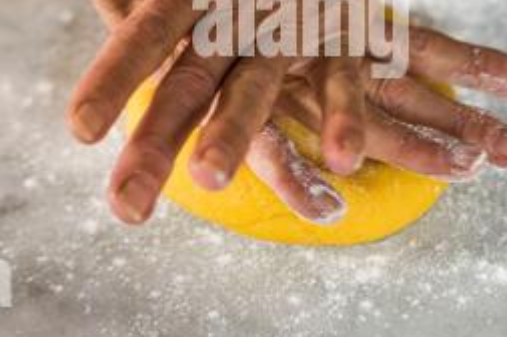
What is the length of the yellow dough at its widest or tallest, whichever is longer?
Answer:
Probably 5.3 inches.
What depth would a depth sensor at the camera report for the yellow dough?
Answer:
It's about 31.0 inches away.
